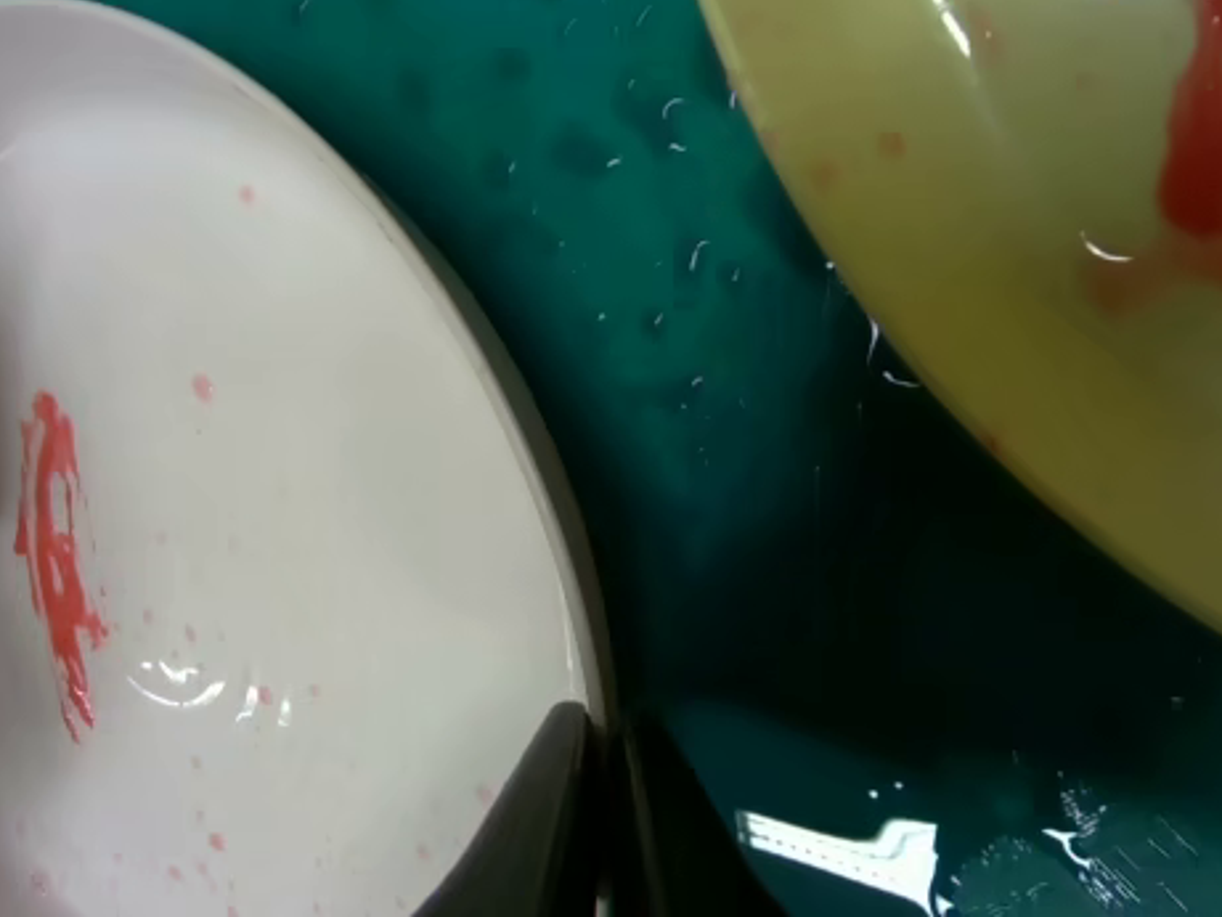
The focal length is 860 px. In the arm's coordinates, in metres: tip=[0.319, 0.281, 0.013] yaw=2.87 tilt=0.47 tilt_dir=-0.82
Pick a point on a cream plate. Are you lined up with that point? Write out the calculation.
Cream plate: pixel (189, 496)
Going straight down, the gripper lands at: (658, 680)
Gap right in the picture ≈ -0.081 m
Gap up in the picture ≈ 0.016 m
Picture right, in the arm's axes = (cos(yaw), sin(yaw)) = (cos(2.87), sin(2.87)) = (-0.963, 0.268)
Picture up, in the arm's axes = (-sin(yaw), cos(yaw)) = (-0.268, -0.963)
Move = gap right · picture right + gap up · picture up = -0.081 · (-0.963, 0.268) + 0.016 · (-0.268, -0.963) = (0.074, -0.037) m
Goal = tip + move = (0.319, 0.281) + (0.074, -0.037) = (0.393, 0.244) m
Distance to move = √(0.074² + (-0.037)²) = 0.083 m
Lined up (within 0.02 m)? 0.083 ≥ 0.02, so no
